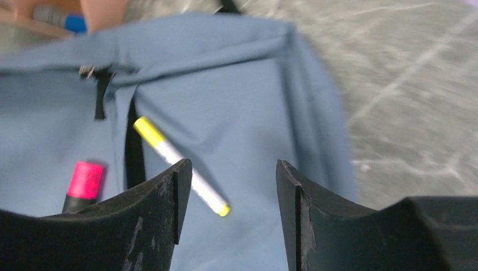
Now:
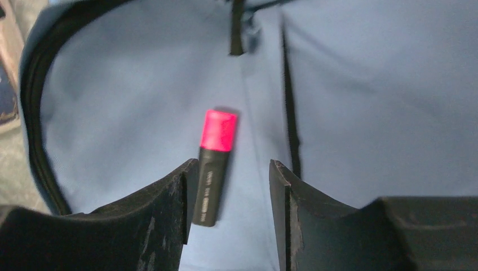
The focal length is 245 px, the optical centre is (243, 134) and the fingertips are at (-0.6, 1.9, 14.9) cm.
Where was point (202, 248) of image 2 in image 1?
out of view
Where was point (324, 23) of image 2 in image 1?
[169, 101]
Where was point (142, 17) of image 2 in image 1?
[19, 87]
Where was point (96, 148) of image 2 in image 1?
out of view
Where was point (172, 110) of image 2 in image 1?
[45, 162]
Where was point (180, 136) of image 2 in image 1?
[50, 185]
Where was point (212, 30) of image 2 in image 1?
[80, 100]
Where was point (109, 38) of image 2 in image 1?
out of view
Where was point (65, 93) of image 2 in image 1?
out of view
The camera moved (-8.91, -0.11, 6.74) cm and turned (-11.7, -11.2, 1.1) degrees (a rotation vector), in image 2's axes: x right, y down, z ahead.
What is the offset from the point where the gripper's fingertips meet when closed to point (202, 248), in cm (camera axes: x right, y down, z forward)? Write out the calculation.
In image 1: out of view, so can't triangulate
Depth ≈ 24.7 cm
Right of the camera = (x - centre x) * depth / focal length = (202 - 243) * 24.7 / 245 = -4.1 cm
Down from the camera = (y - centre y) * depth / focal length = (248 - 134) * 24.7 / 245 = 11.5 cm
Offset = (right, down, depth) - fingertips = (-4.1, 11.5, 24.7) - (-0.6, 1.9, 14.9) = (-3.5, 9.6, 9.8) cm
Between the fingers? no
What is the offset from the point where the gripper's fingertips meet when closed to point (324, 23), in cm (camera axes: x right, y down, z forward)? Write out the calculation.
In image 1: (169, 101)
Lens distortion: small
With the camera's turn undone = (169, 101) rotated by (11.7, 11.2, -1.1) degrees = (216, 51)
Parallax in x = 216 - 324 = -108 px
Pixels from centre = 216 - 243 = -27 px
Depth = (focal length * move right - pixels from centre * move ahead) / parallax = (245 * (-8.91) - (-27) * 6.74) / (-108) = (-2182.95 - (-181.98)) / (-108) = -2000.97 / (-108) = 18.5 cm
Right of the camera = (x - centre x) * depth / focal length = (324 - 243) * 18.5 / 245 = 6.1 cm
Down from the camera = (y - centre y) * depth / focal length = (23 - 134) * 18.5 / 245 = -8.4 cm
Offset = (right, down, depth) - fingertips = (6.1, -8.4, 18.5) - (-0.6, 1.9, 14.9) = (6.7, -10.3, 3.6) cm
Between the fingers? no
